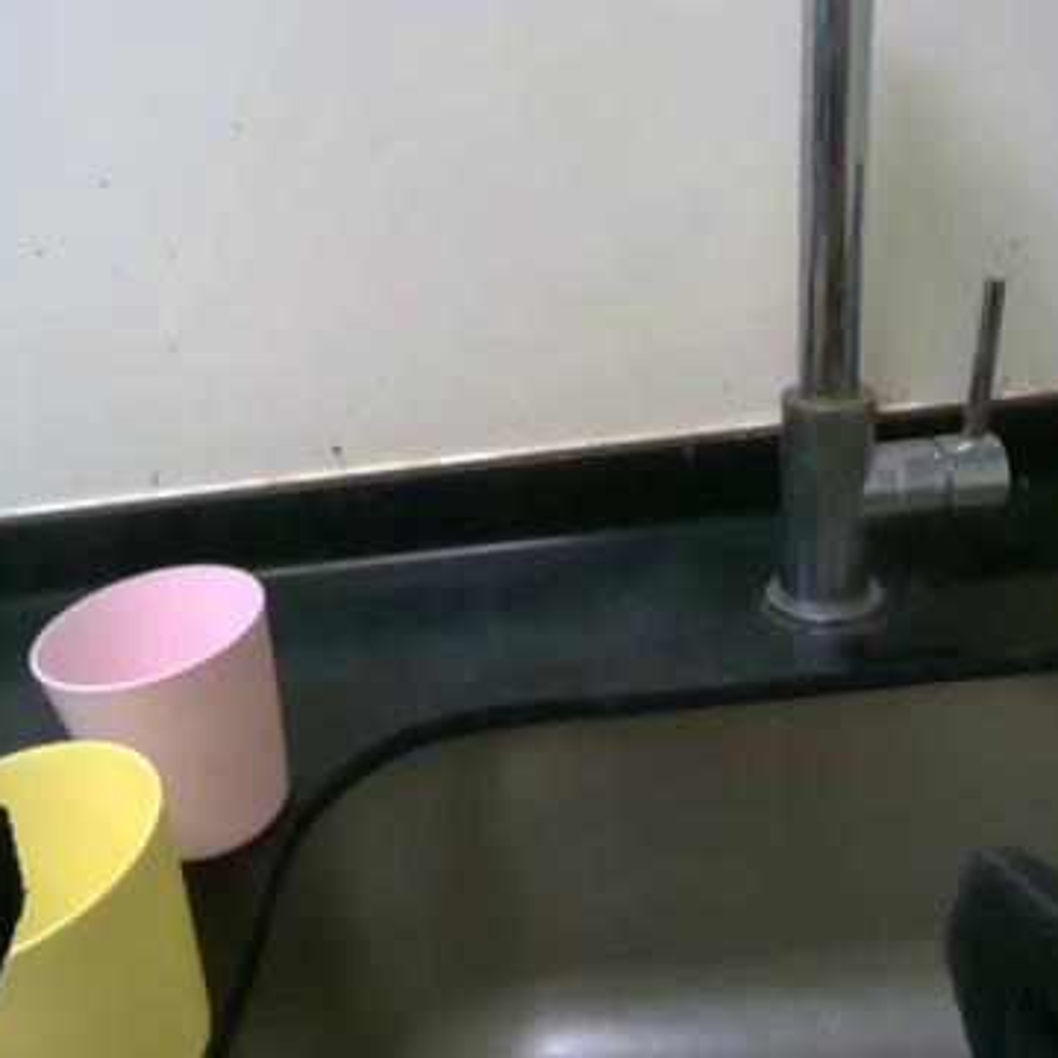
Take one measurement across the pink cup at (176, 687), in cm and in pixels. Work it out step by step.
Physical size ≈ 10.5 cm
Opposite edges: (121, 578), (252, 839)
Size in pixels = √((252 - 121)² + (839 - 578)²) = 292 px
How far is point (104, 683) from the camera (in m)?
0.339
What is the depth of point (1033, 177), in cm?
44.6
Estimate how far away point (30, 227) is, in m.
0.463
